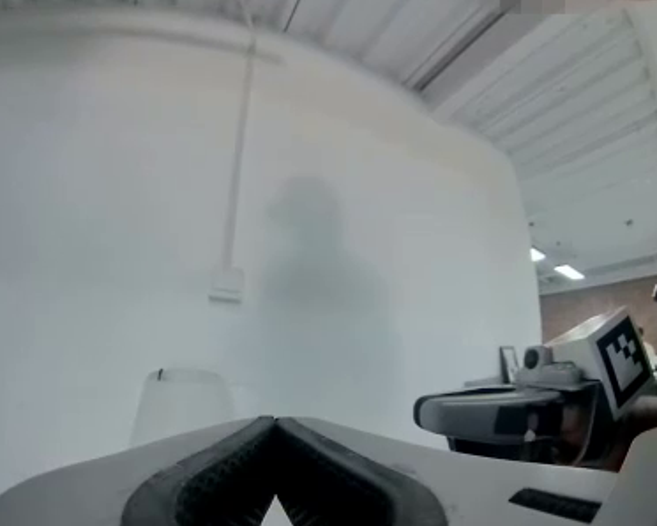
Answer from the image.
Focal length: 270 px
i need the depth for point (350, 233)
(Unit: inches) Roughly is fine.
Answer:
approx. 38 inches
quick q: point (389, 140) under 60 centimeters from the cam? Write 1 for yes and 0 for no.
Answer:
0
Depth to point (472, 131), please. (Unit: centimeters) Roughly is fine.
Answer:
approx. 178 centimeters
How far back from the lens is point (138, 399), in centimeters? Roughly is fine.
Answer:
approx. 50 centimeters
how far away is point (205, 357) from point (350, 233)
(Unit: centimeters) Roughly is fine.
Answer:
approx. 62 centimeters
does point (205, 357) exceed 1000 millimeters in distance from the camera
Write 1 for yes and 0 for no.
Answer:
0
